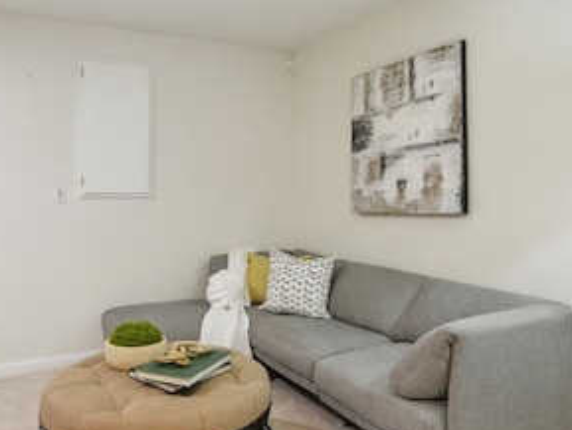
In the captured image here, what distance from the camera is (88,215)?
3367mm

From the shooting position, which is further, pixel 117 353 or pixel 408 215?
pixel 408 215

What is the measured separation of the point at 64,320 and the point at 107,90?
163 centimetres

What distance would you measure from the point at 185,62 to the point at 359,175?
1580 millimetres

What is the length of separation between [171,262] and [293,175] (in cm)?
127

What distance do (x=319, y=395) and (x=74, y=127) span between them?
7.71 feet

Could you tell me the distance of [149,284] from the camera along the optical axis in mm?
3610

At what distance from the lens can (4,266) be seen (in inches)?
122

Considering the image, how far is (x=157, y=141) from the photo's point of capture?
11.8 ft

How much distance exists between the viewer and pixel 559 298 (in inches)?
92.9

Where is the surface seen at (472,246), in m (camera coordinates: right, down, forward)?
(0.96, 0.16, 2.74)

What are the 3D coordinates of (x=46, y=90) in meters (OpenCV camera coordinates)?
(-1.64, -0.85, 3.19)

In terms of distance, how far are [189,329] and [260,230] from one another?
4.11ft

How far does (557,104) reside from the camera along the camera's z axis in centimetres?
235

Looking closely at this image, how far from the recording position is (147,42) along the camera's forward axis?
11.6 feet

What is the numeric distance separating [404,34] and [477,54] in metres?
0.57

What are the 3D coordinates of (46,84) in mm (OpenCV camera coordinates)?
(-1643, -890, 3190)

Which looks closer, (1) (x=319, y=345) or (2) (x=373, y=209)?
(1) (x=319, y=345)

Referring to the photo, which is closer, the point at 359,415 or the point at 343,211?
the point at 359,415

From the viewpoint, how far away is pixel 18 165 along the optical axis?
312 cm

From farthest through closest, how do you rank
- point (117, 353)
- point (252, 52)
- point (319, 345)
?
1. point (252, 52)
2. point (319, 345)
3. point (117, 353)

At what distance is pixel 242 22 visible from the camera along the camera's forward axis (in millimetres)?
3427

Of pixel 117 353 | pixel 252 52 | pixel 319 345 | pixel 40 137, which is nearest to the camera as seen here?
pixel 117 353
